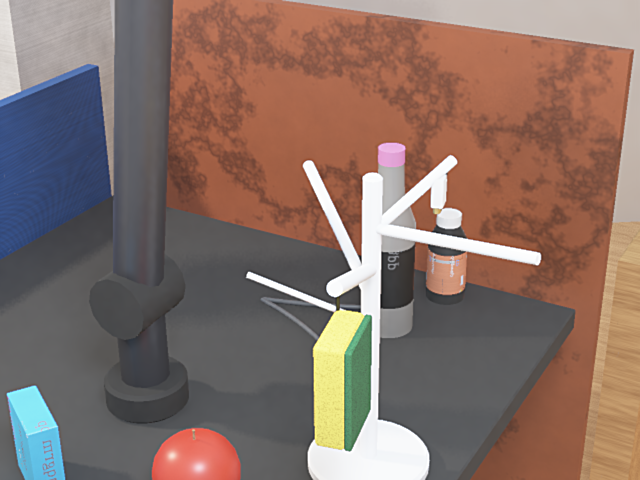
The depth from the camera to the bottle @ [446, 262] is 134.1 cm.
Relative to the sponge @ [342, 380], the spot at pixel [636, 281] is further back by 122.4 cm.
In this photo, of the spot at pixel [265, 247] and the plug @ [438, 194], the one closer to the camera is the plug @ [438, 194].
